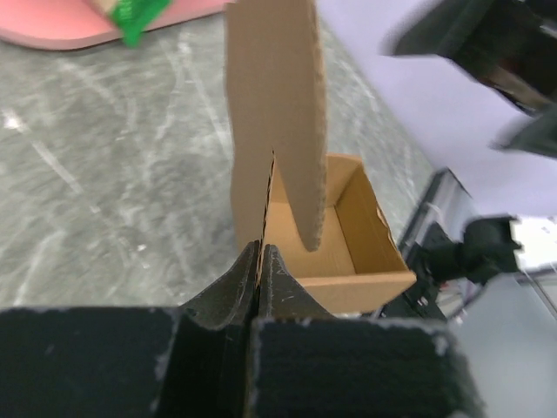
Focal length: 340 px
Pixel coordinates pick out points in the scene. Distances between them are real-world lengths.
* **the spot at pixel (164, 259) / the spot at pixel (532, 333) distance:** 81 cm
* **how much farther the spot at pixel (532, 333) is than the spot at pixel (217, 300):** 66 cm
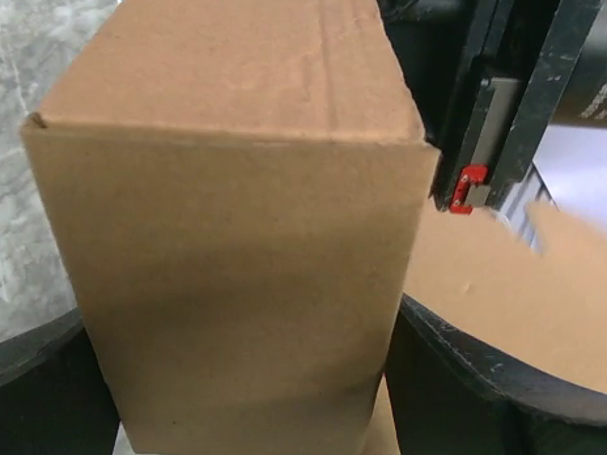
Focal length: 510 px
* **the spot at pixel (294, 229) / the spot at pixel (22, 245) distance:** 22 cm
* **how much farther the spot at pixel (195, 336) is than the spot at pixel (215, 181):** 2 cm
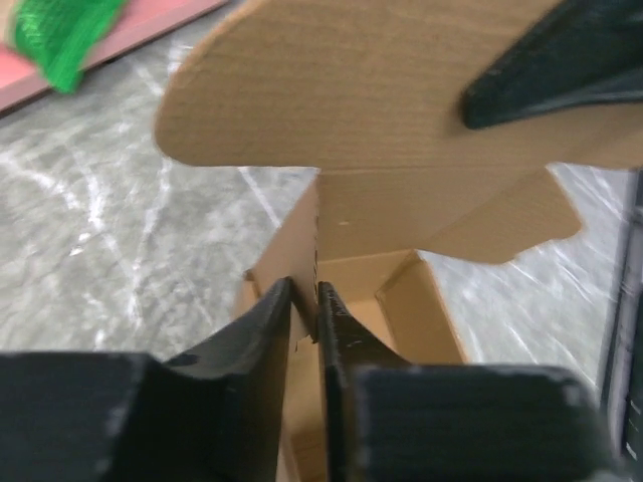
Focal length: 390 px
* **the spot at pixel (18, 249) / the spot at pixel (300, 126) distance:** 22 cm
